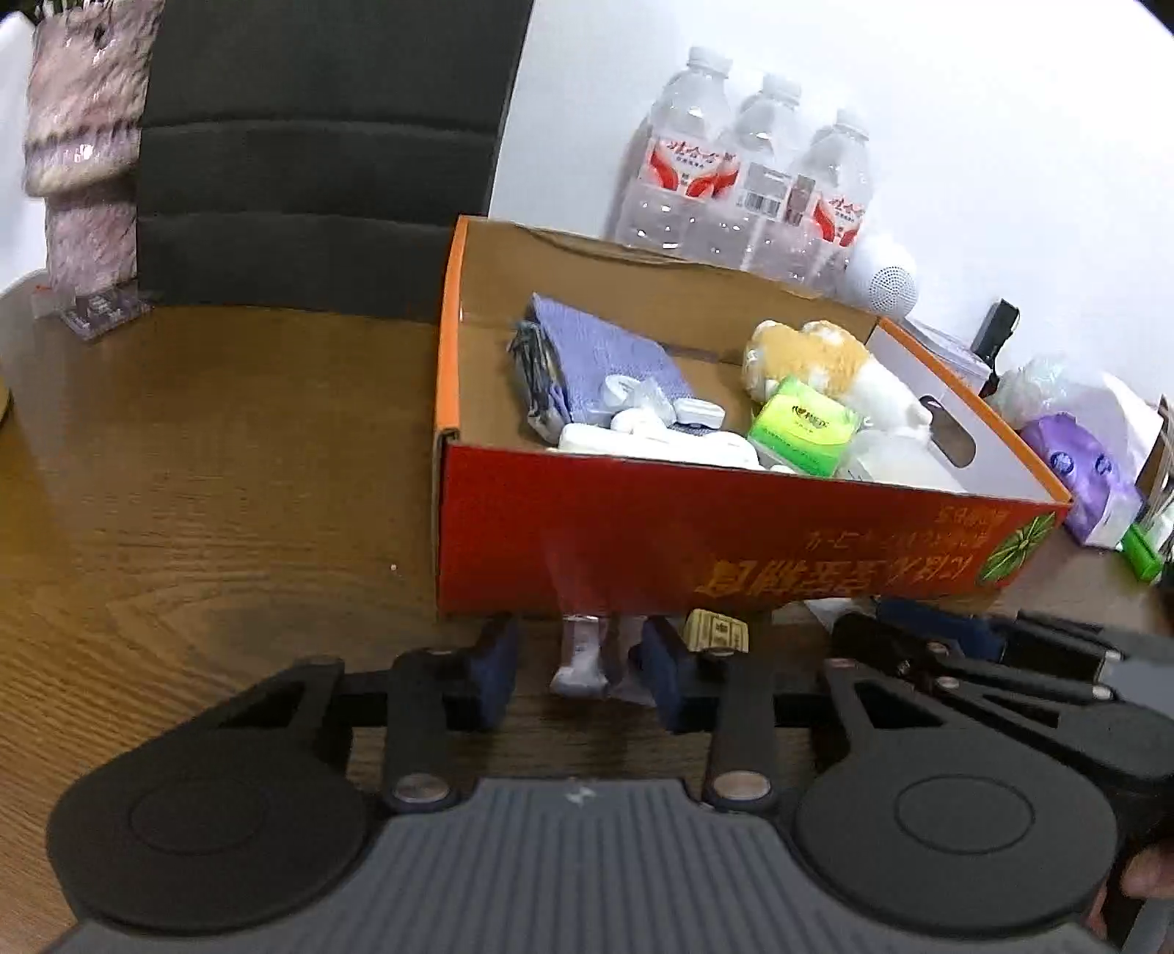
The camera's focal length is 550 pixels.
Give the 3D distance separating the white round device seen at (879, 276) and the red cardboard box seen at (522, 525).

Close to 419 mm.

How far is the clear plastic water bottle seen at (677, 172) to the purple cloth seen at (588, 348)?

About 173 mm.

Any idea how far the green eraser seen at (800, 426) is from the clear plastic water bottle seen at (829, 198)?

239 mm

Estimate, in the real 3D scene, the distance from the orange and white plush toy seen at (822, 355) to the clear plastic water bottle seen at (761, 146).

They're about 191 mm apart.

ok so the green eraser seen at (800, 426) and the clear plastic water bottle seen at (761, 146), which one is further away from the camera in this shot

I'd go with the clear plastic water bottle.

